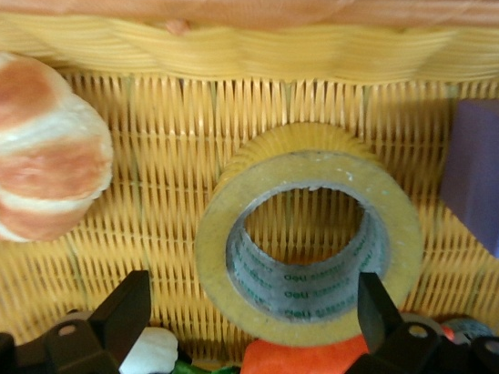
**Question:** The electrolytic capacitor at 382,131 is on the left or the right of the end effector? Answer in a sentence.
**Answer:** There isn't an electrolytic capacitor in this view.

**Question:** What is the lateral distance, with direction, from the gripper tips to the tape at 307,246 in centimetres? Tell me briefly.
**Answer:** 3.0 cm right.

